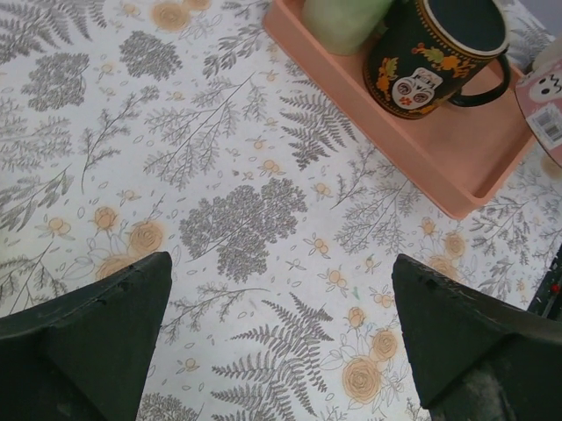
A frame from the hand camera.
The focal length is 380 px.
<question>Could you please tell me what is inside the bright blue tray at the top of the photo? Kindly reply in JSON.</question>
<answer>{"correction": "The tray is not blue; it is a salmon-orange colour.", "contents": "a dark mug with a colourful pattern and a pale green item beside it"}</answer>
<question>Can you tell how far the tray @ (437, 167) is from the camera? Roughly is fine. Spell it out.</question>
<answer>Forty-one centimetres.</answer>
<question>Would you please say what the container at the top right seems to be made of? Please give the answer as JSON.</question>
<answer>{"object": "container at the top right", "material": "seems to be plastic"}</answer>
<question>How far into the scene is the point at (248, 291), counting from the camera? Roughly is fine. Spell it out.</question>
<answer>Thirty-five centimetres.</answer>
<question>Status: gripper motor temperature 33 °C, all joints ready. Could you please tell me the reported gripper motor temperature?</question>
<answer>33 °C</answer>
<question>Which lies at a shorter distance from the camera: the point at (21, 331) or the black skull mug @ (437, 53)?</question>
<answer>The point at (21, 331).</answer>
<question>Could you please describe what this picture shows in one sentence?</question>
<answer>Two black gripper fingers reach over a white surface printed with leaves and flowers, with a salmon-orange tray holding mugs at the top right.</answer>
